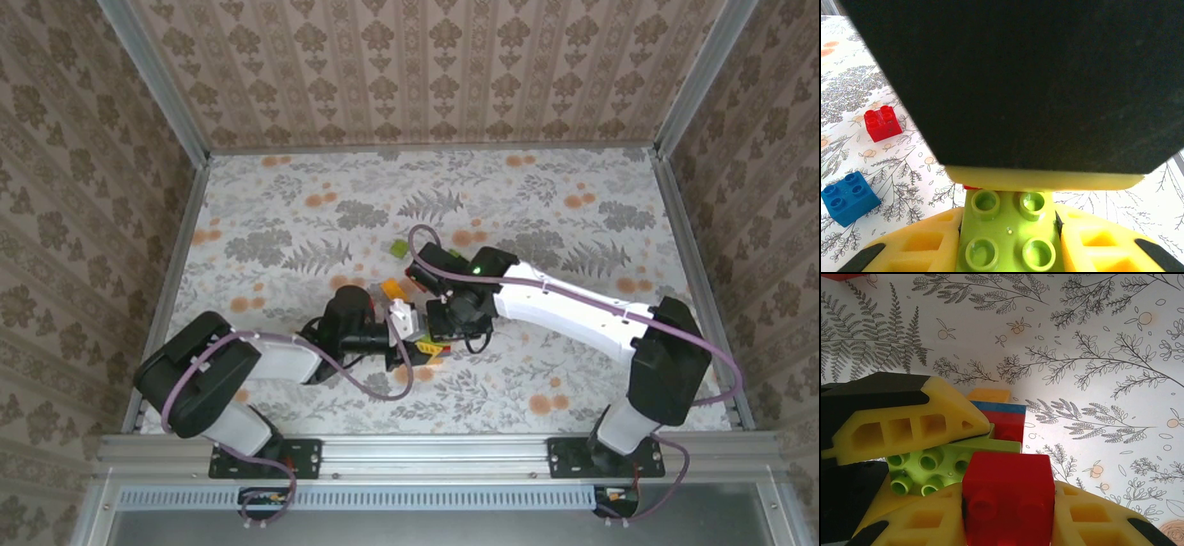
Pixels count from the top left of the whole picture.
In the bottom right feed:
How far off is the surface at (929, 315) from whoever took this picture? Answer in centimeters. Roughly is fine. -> Approximately 19 centimeters.
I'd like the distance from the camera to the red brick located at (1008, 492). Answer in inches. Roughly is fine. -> Approximately 3 inches.
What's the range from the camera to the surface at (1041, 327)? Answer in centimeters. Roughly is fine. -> Approximately 18 centimeters.
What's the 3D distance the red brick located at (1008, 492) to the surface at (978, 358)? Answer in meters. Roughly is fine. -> Approximately 0.14 meters.
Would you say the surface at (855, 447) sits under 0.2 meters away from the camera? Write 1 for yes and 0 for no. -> 1
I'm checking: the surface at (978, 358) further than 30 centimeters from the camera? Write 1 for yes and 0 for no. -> 0
